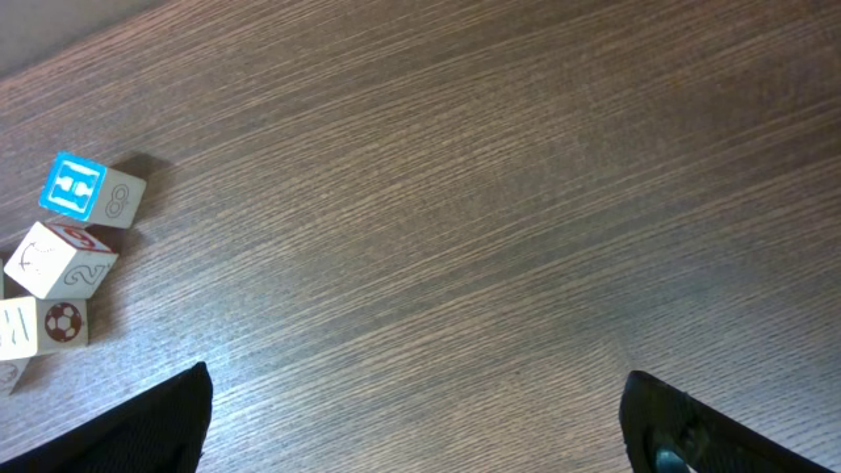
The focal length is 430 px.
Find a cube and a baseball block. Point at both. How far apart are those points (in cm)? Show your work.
Cube: at (92, 192), depth ≈ 21.6 cm
Baseball block: at (42, 323), depth ≈ 21.2 cm
Gap in the image plane ≈ 7.0 cm
Depth gap = 21.6 - 21.2 = 0.4 cm
Straight-line distance = √(gap in the image plane² + depth gap²) = √(7.0² + 0.4²) = 7.0 cm
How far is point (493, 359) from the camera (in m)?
0.219
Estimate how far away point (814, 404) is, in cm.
20.4
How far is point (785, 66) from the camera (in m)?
0.224
